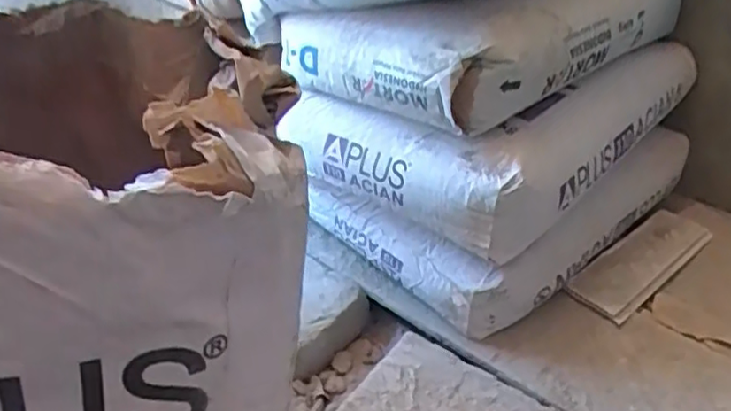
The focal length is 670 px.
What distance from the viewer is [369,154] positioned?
31.70 inches

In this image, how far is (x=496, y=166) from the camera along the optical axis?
71.5cm

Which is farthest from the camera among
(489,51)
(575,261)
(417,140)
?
(575,261)

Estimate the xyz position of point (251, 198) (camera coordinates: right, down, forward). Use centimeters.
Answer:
(-6.0, -0.4, 35.2)

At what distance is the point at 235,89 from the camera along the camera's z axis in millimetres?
435

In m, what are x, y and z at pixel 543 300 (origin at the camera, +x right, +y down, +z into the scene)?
(0.229, 0.122, 0.855)

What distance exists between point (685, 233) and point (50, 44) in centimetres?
91.9

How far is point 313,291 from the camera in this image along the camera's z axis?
0.909 metres

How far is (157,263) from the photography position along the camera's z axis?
0.341m

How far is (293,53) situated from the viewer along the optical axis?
0.898 meters

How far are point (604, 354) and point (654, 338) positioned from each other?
79 millimetres

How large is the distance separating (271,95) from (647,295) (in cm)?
65.5

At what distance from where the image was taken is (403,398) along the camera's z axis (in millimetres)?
778

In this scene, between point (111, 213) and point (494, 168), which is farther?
point (494, 168)

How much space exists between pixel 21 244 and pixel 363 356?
67.2 centimetres

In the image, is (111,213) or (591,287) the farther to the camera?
(591,287)

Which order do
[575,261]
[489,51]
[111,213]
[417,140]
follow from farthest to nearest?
[575,261]
[417,140]
[489,51]
[111,213]

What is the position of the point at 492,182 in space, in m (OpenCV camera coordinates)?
(0.136, -0.024, 0.713)

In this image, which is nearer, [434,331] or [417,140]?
[417,140]

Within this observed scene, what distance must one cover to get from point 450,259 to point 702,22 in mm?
620

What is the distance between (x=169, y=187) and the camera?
0.326 metres

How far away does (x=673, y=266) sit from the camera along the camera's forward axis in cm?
96.0

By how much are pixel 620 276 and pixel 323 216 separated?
0.423 m
